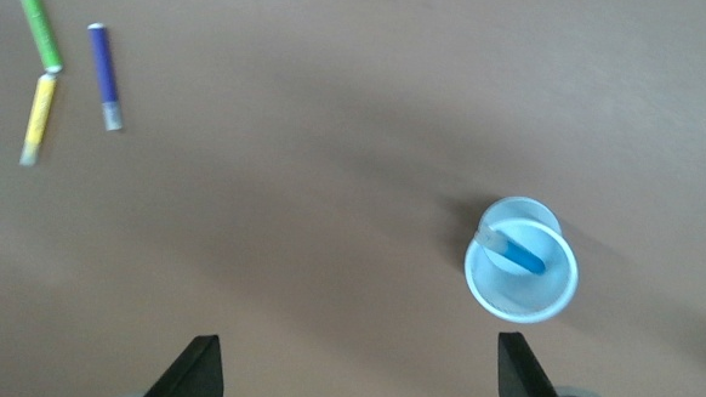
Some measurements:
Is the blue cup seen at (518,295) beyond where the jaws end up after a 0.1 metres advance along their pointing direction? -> yep
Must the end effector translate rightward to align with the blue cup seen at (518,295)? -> yep
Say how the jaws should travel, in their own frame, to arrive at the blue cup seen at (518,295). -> right 0.132 metres, down 0.089 metres, forward 0.264 metres
